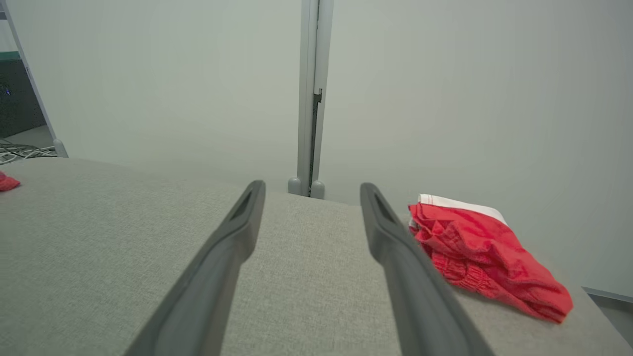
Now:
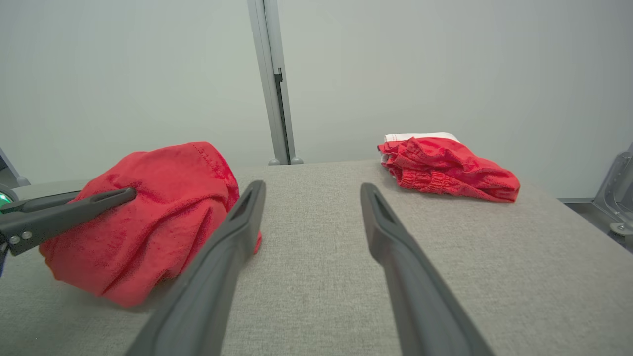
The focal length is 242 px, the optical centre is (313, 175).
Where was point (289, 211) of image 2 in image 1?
[292, 271]
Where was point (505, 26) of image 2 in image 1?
[580, 91]
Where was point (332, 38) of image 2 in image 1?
[382, 68]
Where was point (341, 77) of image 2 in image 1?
[383, 110]
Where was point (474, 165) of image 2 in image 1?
[523, 272]
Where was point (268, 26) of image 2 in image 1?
[317, 45]
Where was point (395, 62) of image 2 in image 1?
[446, 105]
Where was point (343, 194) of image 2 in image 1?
[358, 262]
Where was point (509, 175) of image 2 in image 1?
[562, 291]
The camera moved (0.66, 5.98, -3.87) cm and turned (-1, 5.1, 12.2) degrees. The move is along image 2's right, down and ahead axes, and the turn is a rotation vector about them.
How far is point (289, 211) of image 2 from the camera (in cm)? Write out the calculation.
Match in image 1: (292, 271)
Lens distortion: small
Without the rotation = (292, 271) rotated by (1, -5.1, -12.2) degrees = (291, 271)
Disparity in y = 271 − 211 = 60 px
Pixels from centre = 271 − 175 = 96 px
Depth = (focal length × move down − pixels from centre × move ahead) ÷ disparity = (242 × 5.98 − 96 × (-3.87)) ÷ 60 = (1447.16 − (-371.52)) ÷ 60 = 1818.68 ÷ 60 = 30.3 cm
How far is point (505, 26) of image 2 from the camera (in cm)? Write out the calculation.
Match in image 1: (580, 91)
Lens distortion: too large to triangulate
Depth by eye ≈ 53.4 cm
